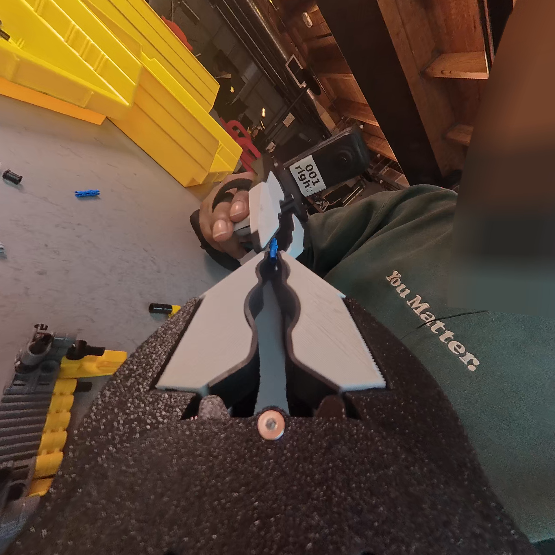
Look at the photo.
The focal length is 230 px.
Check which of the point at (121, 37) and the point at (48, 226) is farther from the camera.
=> The point at (121, 37).
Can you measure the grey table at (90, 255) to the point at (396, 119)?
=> Around 191.6 in.
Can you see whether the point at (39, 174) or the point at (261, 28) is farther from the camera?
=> The point at (261, 28).
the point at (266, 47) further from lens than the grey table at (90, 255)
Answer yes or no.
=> Yes.
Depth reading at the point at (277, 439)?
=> Around 2.0 in.
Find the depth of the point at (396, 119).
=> Around 148.6 in.
